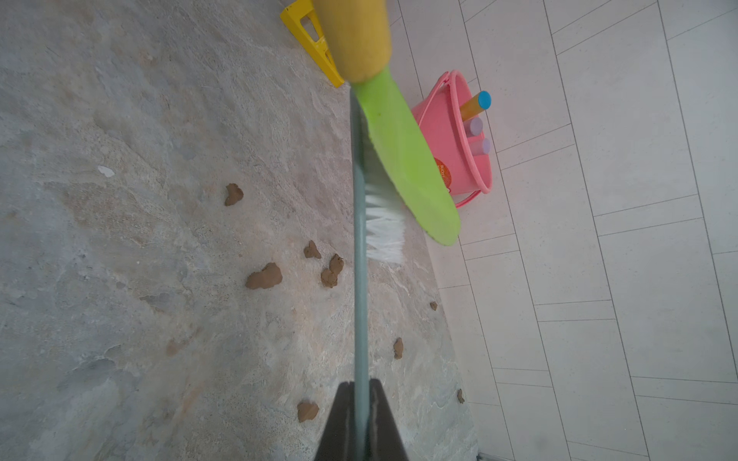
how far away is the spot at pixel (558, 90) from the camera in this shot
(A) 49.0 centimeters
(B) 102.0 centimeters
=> A
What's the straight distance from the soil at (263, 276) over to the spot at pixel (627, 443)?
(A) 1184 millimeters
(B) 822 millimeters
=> B
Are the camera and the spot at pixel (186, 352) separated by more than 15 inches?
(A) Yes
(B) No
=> B
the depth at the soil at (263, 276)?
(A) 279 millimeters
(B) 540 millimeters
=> A
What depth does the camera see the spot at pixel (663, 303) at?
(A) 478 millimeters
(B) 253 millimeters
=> A
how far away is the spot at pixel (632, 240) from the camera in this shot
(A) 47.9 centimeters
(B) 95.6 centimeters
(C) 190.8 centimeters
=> A
